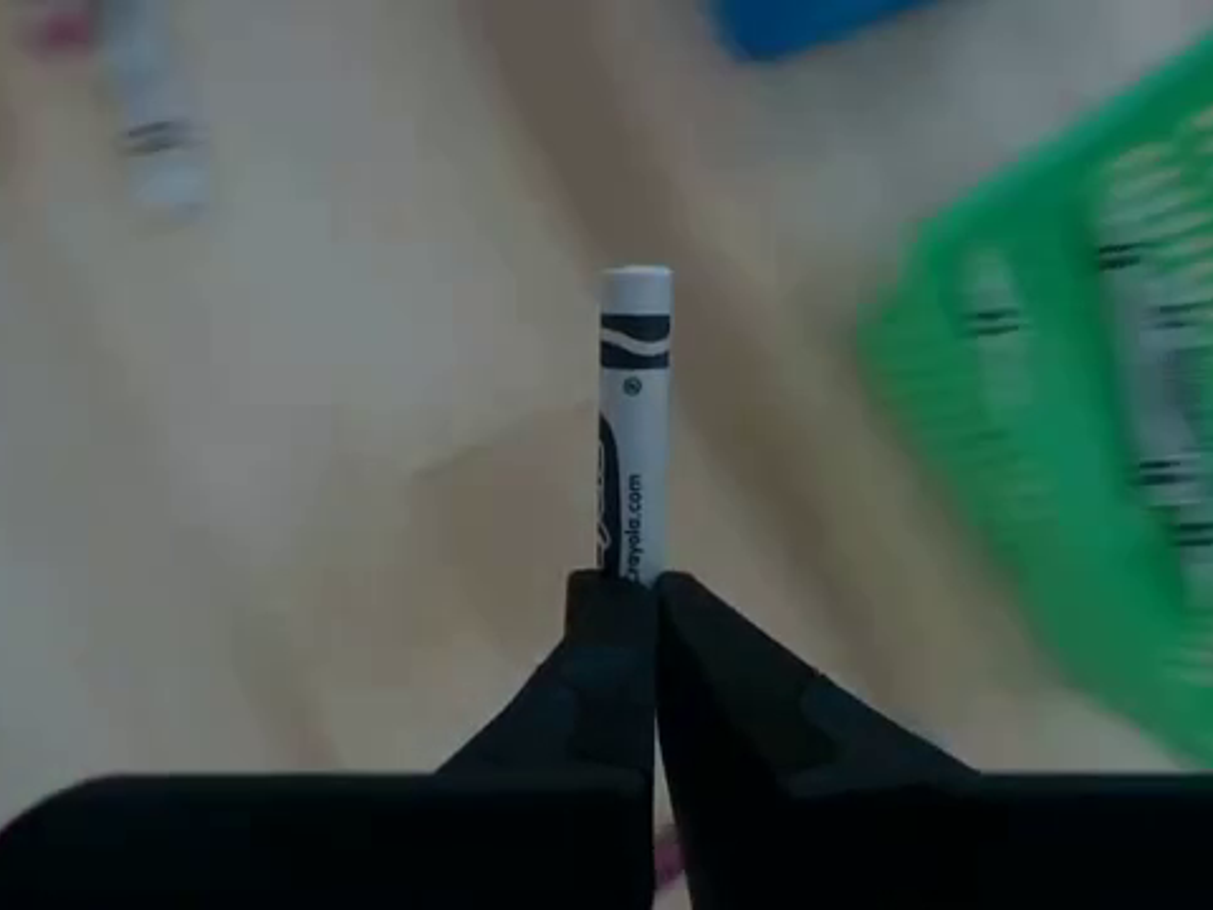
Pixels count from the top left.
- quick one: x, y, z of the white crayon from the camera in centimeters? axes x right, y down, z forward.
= [0.7, -0.5, 9.5]
